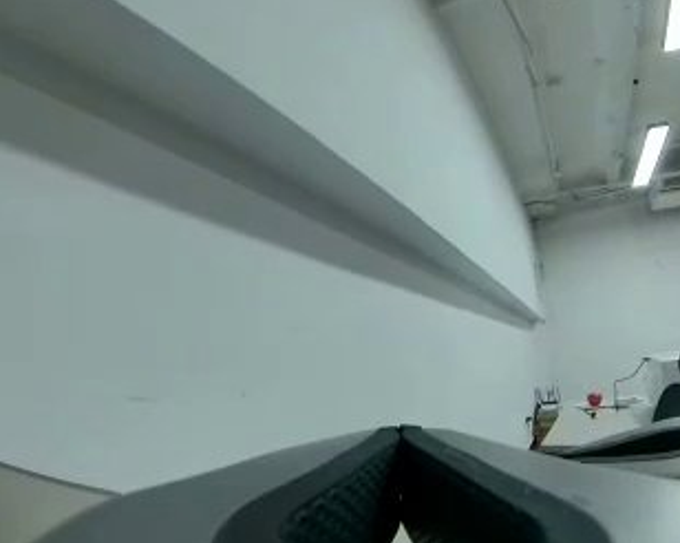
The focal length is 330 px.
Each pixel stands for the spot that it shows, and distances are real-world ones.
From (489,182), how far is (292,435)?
1.799 m

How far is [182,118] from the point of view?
1.643 ft

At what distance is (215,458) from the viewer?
482mm

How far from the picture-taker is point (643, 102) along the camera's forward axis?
2.157m

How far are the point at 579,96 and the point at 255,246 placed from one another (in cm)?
312.6

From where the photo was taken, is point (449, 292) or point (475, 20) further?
point (475, 20)

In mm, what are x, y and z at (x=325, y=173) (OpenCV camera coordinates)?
(-32, -200, 667)

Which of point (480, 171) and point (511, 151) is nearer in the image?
point (480, 171)

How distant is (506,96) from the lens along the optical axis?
7.247 ft

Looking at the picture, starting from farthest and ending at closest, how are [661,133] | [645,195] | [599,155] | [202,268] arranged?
[645,195] > [599,155] > [661,133] > [202,268]

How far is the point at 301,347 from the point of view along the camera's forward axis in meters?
0.672

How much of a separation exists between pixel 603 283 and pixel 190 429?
4.701m

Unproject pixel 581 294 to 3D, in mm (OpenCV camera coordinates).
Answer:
(3116, 309, 3641)

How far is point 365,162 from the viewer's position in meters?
0.685

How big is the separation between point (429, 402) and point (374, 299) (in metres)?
0.476

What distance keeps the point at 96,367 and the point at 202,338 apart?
162 millimetres

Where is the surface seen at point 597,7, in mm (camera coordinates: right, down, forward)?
(1658, -1814, 1480)

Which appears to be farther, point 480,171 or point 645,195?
point 645,195

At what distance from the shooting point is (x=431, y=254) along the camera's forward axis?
3.877 feet

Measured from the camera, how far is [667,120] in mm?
2259

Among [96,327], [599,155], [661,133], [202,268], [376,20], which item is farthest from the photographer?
[599,155]

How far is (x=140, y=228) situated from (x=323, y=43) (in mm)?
505

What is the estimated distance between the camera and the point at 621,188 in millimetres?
3188
